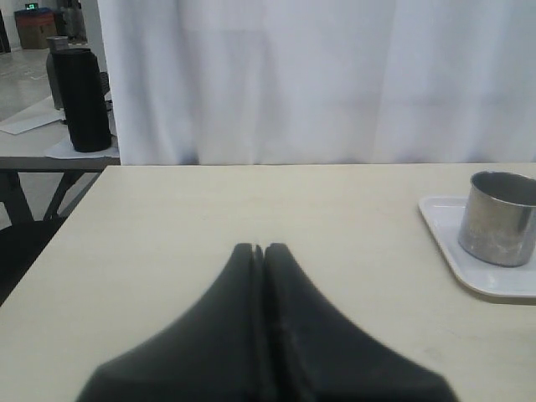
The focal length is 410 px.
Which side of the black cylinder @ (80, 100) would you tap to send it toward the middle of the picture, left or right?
Left
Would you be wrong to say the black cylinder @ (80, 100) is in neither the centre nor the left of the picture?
Yes
